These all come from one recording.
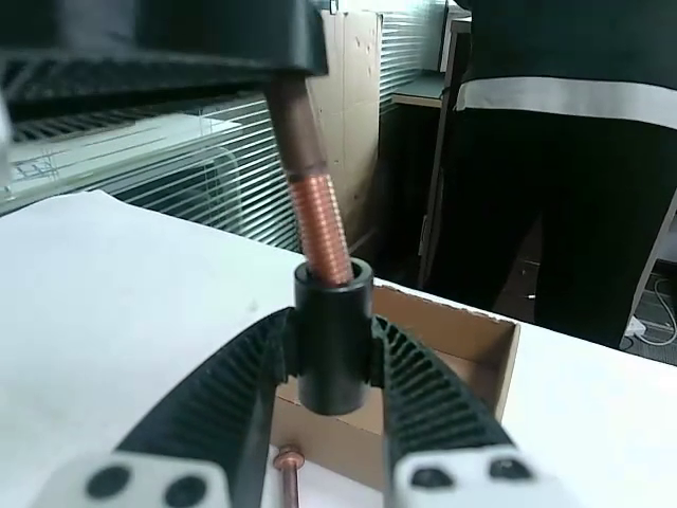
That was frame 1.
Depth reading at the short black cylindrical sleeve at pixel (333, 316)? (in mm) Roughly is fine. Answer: Roughly 133 mm.
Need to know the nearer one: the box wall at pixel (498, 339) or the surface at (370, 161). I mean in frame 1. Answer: The box wall at pixel (498, 339).
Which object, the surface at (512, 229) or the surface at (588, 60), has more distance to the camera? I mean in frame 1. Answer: The surface at (512, 229).
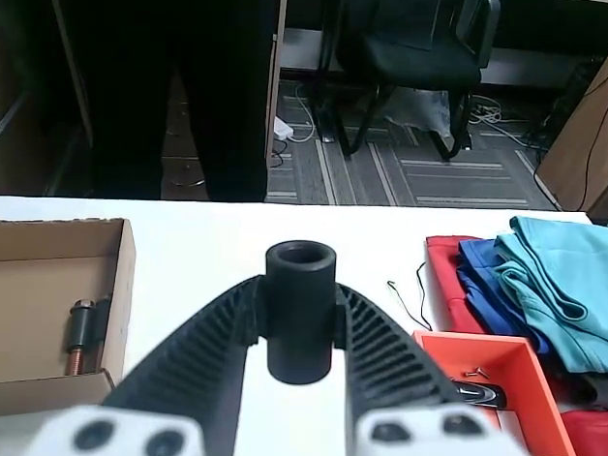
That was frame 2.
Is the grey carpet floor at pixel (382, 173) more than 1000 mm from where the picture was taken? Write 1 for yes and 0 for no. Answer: 1
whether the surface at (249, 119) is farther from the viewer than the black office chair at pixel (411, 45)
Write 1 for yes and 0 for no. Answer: 0
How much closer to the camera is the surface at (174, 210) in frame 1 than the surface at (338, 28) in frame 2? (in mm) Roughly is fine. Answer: 899 mm.
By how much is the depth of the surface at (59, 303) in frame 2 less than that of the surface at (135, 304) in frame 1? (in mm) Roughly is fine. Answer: 85 mm.
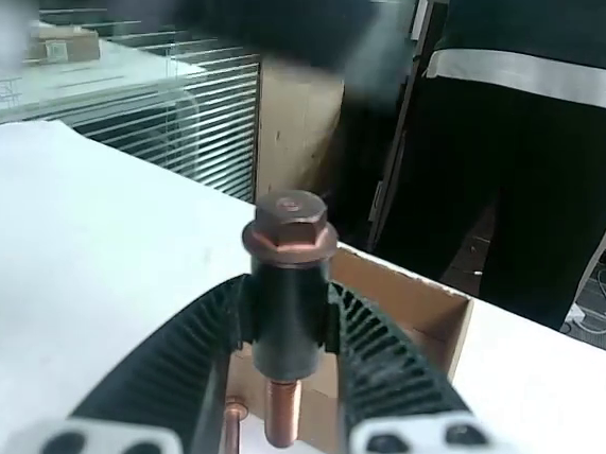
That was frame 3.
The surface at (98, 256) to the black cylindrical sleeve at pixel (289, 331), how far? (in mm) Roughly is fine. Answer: Roughly 378 mm.
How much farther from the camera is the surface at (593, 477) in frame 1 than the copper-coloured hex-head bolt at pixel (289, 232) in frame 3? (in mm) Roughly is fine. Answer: 207 mm.
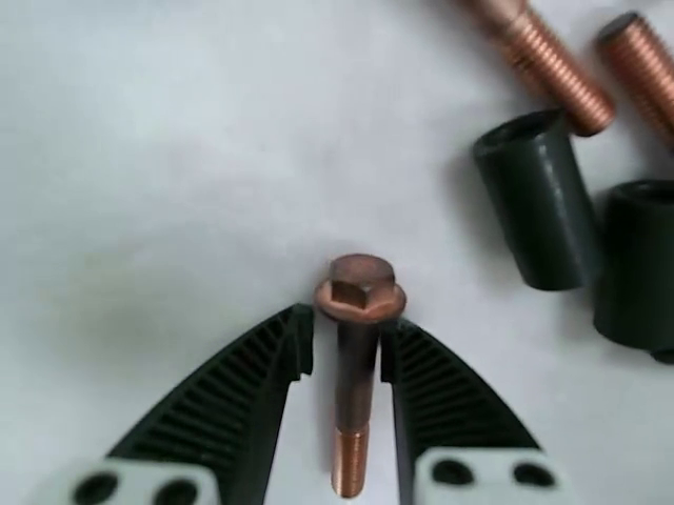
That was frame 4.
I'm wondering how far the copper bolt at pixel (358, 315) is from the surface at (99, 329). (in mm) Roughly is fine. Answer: Roughly 74 mm.
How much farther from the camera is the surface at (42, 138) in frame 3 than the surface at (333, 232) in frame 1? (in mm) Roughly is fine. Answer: 531 mm.
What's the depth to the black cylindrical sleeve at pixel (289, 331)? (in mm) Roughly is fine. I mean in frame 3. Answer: Roughly 132 mm.
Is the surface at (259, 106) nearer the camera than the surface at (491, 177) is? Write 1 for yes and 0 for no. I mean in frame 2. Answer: 1
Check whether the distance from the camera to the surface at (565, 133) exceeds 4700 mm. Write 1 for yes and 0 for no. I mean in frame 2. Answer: 0
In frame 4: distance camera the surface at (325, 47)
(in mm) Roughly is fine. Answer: Roughly 107 mm.
